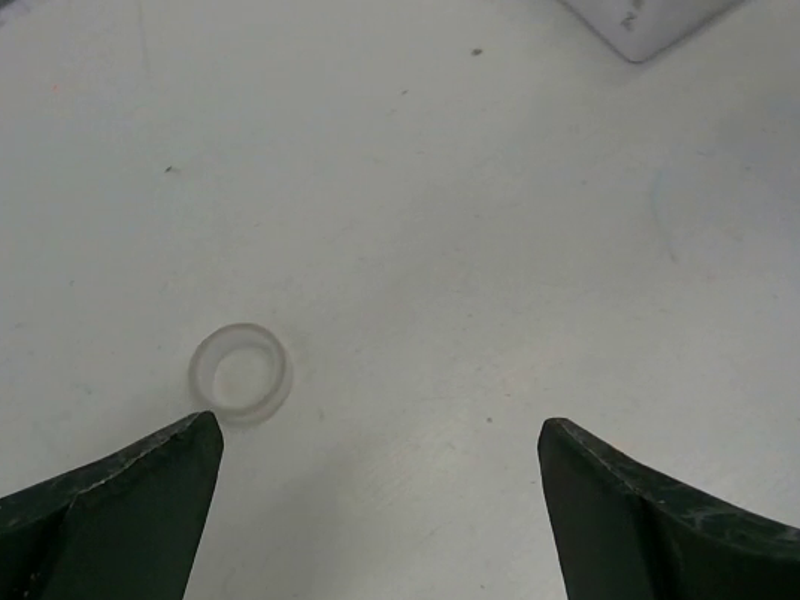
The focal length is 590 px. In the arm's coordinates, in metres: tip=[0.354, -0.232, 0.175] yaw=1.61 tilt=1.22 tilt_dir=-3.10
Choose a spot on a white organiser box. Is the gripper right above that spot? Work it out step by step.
White organiser box: at (639, 29)
Going straight down, the gripper lands at: (391, 498)
Error right in the picture ≈ 0.146 m
Error up in the picture ≈ 0.270 m
Picture right, in the arm's axes = (cos(yaw), sin(yaw)) = (cos(1.61), sin(1.61)) = (-0.039, 0.999)
Picture up, in the arm's axes = (-sin(yaw), cos(yaw)) = (-0.999, -0.039)
Move = error right × picture right + error up × picture up = 0.146 × (-0.039, 0.999) + 0.270 × (-0.999, -0.039) = (-0.275, 0.135) m
Goal = tip + move = (0.354, -0.232) + (-0.275, 0.135) = (0.079, -0.097) m
Distance to move = √((-0.275)² + 0.135²) = 0.306 m
Lined up (within 0.02 m)? 0.306 ≥ 0.02, so no
